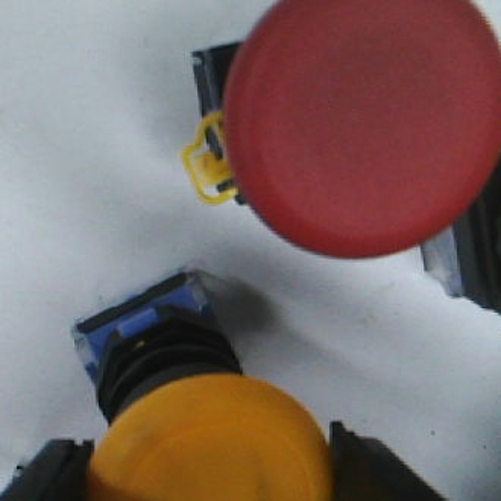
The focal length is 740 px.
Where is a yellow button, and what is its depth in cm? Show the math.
Location: (211, 472)
Edge pixels: (88, 491), (330, 491)
Span in pixels = 330 − 88 = 242 px
Real span ≈ 3.7 cm
Depth = focal length × real span ÷ span in pixels = 740 × 3.7 ÷ 242 = 11.3 cm
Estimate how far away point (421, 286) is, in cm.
18.5
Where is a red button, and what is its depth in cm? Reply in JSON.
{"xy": [366, 113], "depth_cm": 9.7}
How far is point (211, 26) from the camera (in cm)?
16.4
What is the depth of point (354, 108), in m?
0.097
